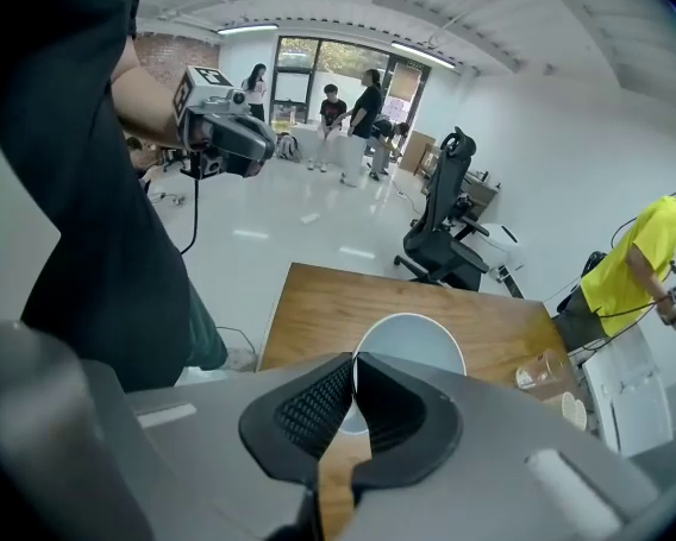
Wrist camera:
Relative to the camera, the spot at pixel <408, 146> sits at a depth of 3.50 m.
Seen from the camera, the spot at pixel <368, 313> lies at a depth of 0.36 m.
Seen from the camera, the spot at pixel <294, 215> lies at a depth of 1.80 m.
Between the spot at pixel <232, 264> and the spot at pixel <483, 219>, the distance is 3.16 m.
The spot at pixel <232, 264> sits 1.29 m from the camera.
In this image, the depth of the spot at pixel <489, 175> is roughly 1.96 m.
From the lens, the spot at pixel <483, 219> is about 2.12 m away.
